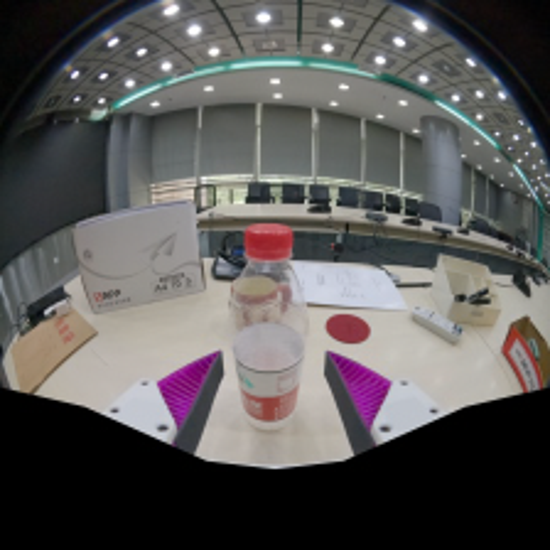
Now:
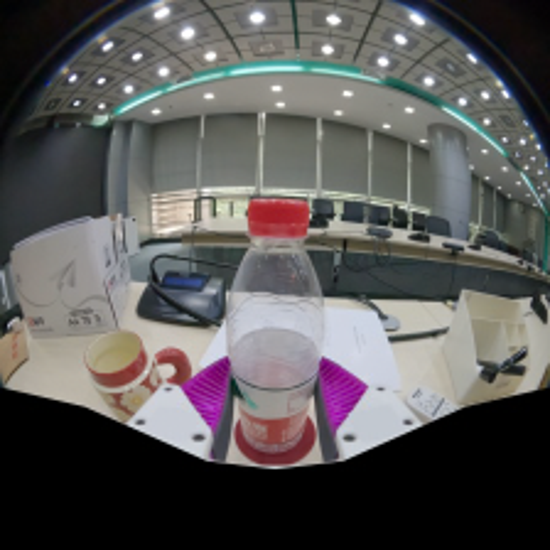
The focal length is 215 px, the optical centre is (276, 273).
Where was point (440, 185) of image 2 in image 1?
[432, 173]
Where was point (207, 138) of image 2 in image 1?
[205, 129]
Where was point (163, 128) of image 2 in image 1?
[161, 120]
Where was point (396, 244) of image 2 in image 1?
[391, 227]
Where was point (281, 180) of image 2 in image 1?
[278, 168]
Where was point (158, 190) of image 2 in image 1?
[157, 180]
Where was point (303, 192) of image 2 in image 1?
[299, 179]
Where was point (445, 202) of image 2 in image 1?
[437, 189]
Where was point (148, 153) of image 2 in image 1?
[147, 145]
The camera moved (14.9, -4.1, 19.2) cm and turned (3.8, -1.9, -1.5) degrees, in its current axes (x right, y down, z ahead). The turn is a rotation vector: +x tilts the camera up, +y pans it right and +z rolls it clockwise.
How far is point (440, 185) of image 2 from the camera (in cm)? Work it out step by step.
Same point in image 1: (432, 173)
Lens distortion: too large to triangulate
Depth by eye: about 296.7 cm
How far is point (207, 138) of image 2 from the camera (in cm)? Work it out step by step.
Same point in image 1: (205, 129)
Lens distortion: too large to triangulate
Depth by eye: about 393.1 cm
